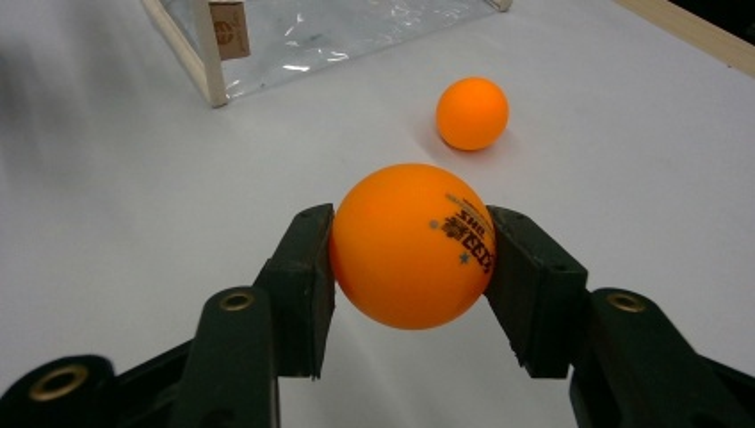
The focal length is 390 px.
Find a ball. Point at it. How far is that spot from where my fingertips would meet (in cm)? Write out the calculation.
Where the fingertips would meet: at (407, 236), depth ≈ 11.2 cm
Ball: at (472, 102), depth ≈ 20.3 cm
Forward = object depth − fingertip depth = 20.3 − 11.2 = 9.1 cm
Right of the fingertips ≈ 4.1 cm
Down from the fingertips ≈ -6.5 cm
Straight-line distance = √(forward² + right² + down²) = √(9.1² + 4.1² + (-6.5)²) = 11.9 cm
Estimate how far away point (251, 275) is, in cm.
17.7
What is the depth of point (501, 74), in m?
0.270
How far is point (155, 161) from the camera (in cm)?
21.1
